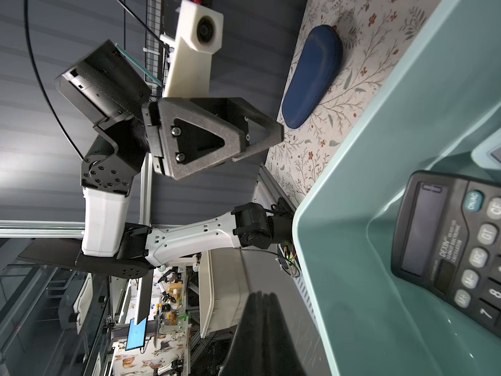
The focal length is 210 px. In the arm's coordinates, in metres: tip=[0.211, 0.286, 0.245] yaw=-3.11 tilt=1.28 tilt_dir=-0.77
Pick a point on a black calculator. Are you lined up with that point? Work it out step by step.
Black calculator: at (494, 260)
Where the gripper would land if lowered straight down: (496, 283)
Offset right in the picture ≈ 0.005 m
Offset up in the picture ≈ 0.017 m
Picture right, in the arm's axes = (cos(yaw), sin(yaw)) = (cos(-3.11), sin(-3.11)) = (-1.000, -0.032)
Picture up, in the arm's axes = (-sin(yaw), cos(yaw)) = (0.032, -1.000)
Move = offset right × picture right + offset up × picture up = 0.005 × (-1.000, -0.032) + 0.017 × (0.032, -1.000) = (-0.004, -0.017) m
Goal = tip + move = (0.211, 0.286) + (-0.004, -0.017) = (0.207, 0.269) m
Distance to move = √((-0.004)² + (-0.017)²) = 0.017 m
Lined up (within 0.02 m)? 0.017 < 0.02, so yes
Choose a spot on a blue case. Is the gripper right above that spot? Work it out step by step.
Blue case: at (312, 74)
Where the gripper would land if lowered straight down: (496, 283)
Offset right in the picture ≈ -0.191 m
Offset up in the picture ≈ 0.351 m
Picture right, in the arm's axes = (cos(yaw), sin(yaw)) = (cos(-3.11), sin(-3.11)) = (-1.000, -0.032)
Picture up, in the arm's axes = (-sin(yaw), cos(yaw)) = (0.032, -1.000)
Move = offset right × picture right + offset up × picture up = -0.191 × (-1.000, -0.032) + 0.351 × (0.032, -1.000) = (0.202, -0.345) m
Goal = tip + move = (0.211, 0.286) + (0.202, -0.345) = (0.413, -0.059) m
Distance to move = √(0.202² + (-0.345)²) = 0.400 m
Lined up (within 0.02 m)? 0.400 ≥ 0.02, so no
